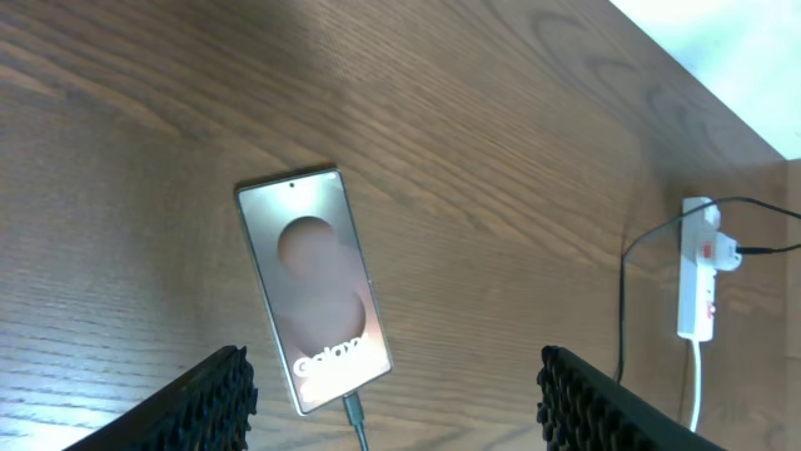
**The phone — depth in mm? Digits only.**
284

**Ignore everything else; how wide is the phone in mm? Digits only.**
75

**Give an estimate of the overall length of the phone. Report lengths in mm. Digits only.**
159

